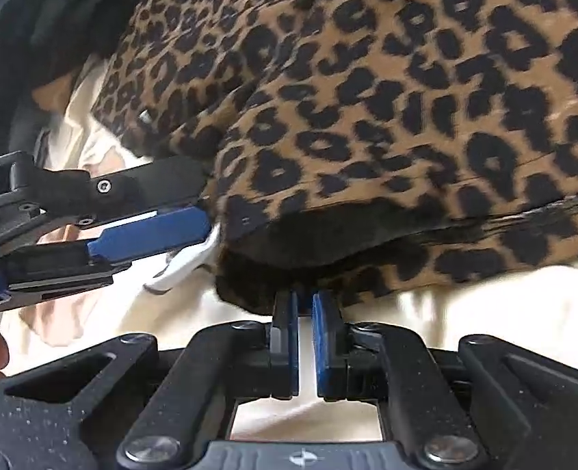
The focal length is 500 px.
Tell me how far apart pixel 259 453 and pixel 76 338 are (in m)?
0.330

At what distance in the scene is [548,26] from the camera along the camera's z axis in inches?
6.45

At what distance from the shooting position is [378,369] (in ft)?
0.292

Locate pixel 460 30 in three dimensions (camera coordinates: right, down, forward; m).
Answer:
(0.072, -0.085, 0.192)

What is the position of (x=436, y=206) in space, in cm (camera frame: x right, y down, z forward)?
(5.4, -1.0, 18.2)

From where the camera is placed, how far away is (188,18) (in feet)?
1.278

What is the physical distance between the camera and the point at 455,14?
194mm

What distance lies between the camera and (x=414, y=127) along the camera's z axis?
19.6cm

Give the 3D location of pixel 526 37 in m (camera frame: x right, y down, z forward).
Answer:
(0.092, -0.074, 0.170)

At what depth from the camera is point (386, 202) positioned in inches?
7.22

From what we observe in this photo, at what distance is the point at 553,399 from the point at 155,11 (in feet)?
1.490

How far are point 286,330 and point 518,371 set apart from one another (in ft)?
0.152

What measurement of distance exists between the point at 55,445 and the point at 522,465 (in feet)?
0.194

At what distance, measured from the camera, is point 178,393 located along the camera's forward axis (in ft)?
0.235

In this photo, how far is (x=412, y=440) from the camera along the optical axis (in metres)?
0.061

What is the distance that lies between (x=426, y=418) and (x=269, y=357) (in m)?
0.036

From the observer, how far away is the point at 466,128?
18.2cm

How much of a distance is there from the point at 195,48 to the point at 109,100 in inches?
4.94
